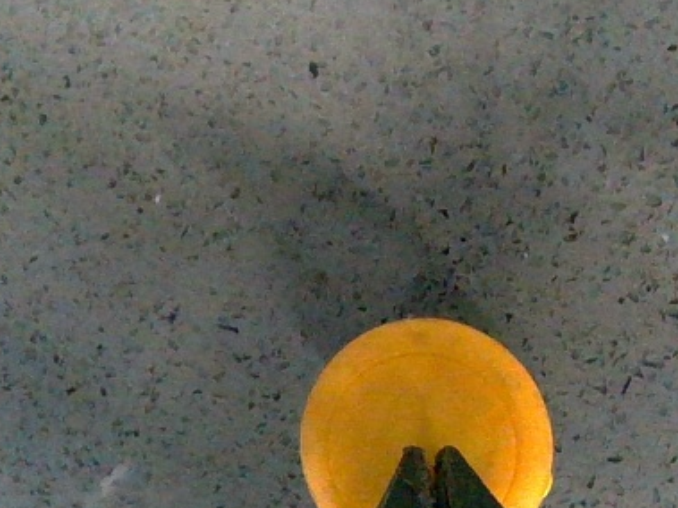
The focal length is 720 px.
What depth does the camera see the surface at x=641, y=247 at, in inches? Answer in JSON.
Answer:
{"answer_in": 6.5}
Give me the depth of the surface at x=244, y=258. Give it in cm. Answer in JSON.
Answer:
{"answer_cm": 18.7}
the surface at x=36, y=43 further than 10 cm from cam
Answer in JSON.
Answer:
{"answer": true}
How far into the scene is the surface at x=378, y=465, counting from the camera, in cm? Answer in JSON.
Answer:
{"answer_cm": 10.1}
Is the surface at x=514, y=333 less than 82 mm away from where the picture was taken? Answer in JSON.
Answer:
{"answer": false}
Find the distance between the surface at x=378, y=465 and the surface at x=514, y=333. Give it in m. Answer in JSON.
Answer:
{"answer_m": 0.078}
